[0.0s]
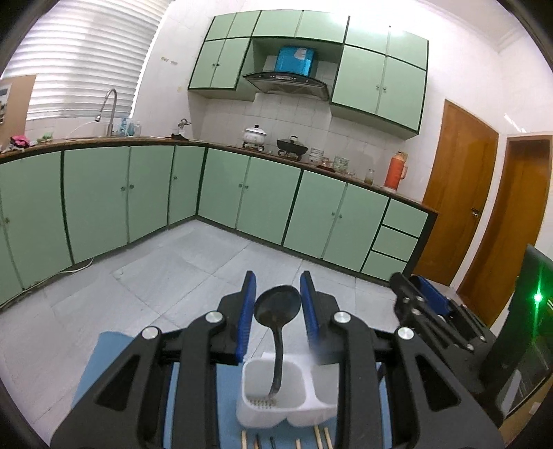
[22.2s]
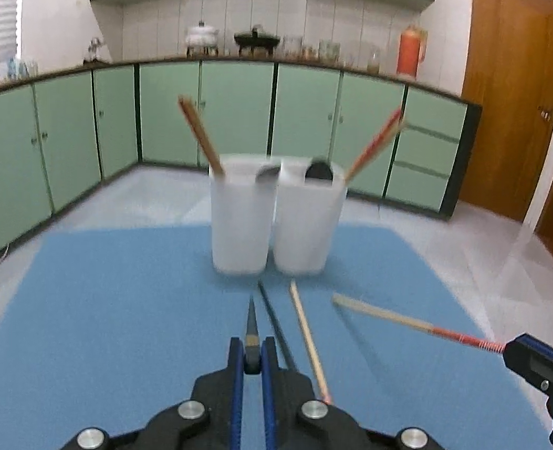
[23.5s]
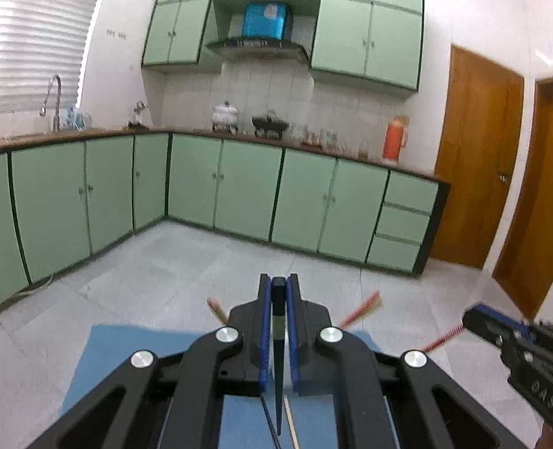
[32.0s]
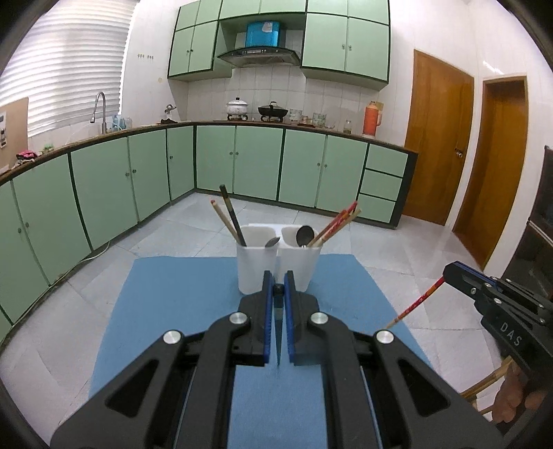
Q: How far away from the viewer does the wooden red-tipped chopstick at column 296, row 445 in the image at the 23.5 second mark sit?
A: 0.28 meters.
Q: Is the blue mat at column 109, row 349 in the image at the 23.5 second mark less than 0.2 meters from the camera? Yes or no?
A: No.
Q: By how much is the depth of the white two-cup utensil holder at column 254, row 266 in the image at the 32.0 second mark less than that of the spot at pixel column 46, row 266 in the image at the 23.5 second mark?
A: 0.70 meters.
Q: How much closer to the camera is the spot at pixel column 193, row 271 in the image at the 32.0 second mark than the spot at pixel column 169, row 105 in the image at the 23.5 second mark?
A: 2.04 meters.
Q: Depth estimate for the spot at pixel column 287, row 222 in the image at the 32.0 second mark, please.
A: 1.80 meters.
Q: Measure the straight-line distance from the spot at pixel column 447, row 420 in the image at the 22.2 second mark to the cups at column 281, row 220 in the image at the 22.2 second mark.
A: 0.27 meters.
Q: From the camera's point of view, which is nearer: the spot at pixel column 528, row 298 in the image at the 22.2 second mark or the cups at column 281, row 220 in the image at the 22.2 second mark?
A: The cups at column 281, row 220 in the image at the 22.2 second mark.
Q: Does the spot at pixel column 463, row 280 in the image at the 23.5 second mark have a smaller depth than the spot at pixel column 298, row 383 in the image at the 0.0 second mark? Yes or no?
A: No.
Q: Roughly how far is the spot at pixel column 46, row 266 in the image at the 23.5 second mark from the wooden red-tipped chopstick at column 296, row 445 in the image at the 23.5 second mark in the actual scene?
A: 1.48 meters.
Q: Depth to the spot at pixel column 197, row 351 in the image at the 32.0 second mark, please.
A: 0.06 meters.
